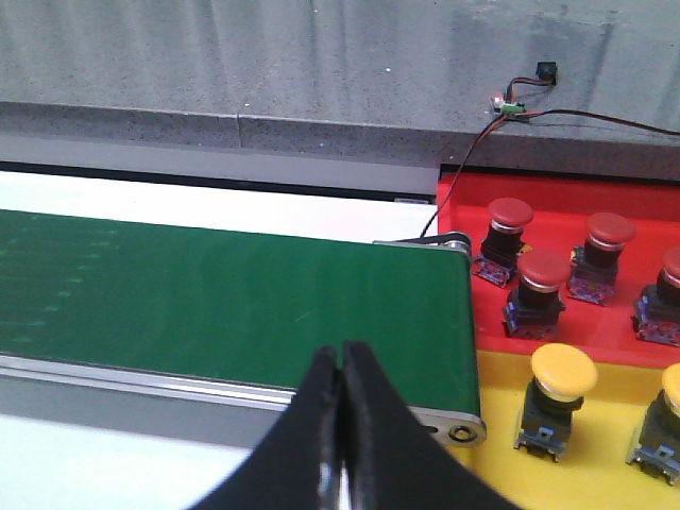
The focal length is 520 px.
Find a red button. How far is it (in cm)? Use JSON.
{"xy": [508, 211], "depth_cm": 44.5}
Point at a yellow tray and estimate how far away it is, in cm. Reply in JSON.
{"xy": [593, 477], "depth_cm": 34.1}
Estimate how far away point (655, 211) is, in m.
0.558
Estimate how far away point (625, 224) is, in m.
0.428
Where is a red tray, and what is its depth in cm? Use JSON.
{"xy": [563, 202], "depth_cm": 56.7}
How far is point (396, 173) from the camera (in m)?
0.584
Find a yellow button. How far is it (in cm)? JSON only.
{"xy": [560, 366], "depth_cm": 31.6}
